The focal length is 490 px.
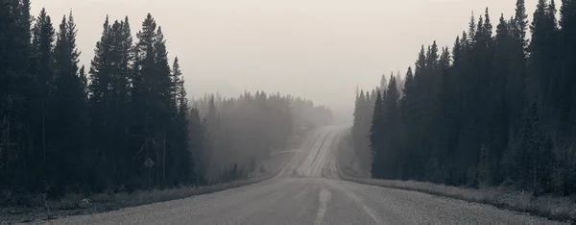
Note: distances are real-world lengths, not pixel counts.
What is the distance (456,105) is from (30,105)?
52.5 m

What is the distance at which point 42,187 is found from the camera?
3322cm

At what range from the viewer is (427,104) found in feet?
249

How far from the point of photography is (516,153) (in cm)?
3891

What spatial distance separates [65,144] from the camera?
43.5 metres

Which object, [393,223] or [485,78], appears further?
[485,78]

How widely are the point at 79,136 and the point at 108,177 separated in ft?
15.6

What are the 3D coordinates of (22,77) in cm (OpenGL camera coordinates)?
(-1887, 249, -3475)

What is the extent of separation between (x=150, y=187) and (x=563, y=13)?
172 ft

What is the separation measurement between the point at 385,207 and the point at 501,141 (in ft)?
147

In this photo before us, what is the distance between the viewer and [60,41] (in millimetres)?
54375

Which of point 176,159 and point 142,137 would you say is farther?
point 176,159

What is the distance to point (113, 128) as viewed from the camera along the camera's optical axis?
53.5 metres

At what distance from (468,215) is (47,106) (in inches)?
1568

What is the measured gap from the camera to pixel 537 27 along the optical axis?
200 feet

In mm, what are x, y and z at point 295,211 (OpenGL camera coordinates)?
(245, -3353, -16656)

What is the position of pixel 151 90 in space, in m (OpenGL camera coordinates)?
(-14.37, 2.27, -51.34)

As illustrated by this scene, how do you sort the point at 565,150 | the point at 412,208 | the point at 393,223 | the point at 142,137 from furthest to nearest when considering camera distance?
1. the point at 142,137
2. the point at 565,150
3. the point at 412,208
4. the point at 393,223

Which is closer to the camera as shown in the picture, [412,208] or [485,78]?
[412,208]

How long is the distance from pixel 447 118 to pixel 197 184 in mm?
36754

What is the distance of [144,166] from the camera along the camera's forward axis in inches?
2062

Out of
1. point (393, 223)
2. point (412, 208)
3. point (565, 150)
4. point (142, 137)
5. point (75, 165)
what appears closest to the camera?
point (393, 223)

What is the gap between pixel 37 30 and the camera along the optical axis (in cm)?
5084
